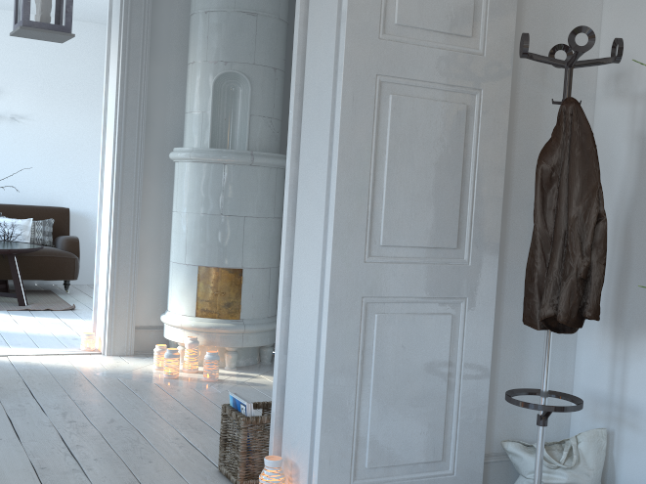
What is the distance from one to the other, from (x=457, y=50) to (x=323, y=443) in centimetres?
137

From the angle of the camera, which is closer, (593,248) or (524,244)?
(593,248)

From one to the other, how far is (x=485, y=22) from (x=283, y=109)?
10.4 ft

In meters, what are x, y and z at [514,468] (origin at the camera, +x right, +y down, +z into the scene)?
(0.72, 0.85, 3.24)

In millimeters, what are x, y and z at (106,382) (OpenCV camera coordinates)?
(-1192, 773, 4770)

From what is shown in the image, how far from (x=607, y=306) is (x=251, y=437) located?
141 centimetres

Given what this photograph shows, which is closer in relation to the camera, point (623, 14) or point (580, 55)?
point (580, 55)

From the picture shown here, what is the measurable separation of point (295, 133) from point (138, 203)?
8.96 ft

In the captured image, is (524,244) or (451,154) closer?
(451,154)

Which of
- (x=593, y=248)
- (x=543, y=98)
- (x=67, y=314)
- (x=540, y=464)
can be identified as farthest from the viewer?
(x=67, y=314)

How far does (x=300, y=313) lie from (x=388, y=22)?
1.01 metres

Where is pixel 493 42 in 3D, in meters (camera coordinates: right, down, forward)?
(0.58, -0.69, 2.97)

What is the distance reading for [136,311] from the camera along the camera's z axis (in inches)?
223

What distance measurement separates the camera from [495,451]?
321 cm

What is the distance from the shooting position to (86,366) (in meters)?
5.18

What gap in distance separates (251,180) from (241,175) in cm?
7

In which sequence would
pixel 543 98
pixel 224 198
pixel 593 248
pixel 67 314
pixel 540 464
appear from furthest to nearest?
pixel 67 314 → pixel 224 198 → pixel 543 98 → pixel 540 464 → pixel 593 248

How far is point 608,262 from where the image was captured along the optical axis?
322 cm

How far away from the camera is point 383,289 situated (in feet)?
9.34

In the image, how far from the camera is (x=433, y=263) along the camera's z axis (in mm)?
2932

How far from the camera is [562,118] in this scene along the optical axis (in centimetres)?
275

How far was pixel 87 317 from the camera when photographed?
281 inches

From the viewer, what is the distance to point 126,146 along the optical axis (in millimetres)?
5501
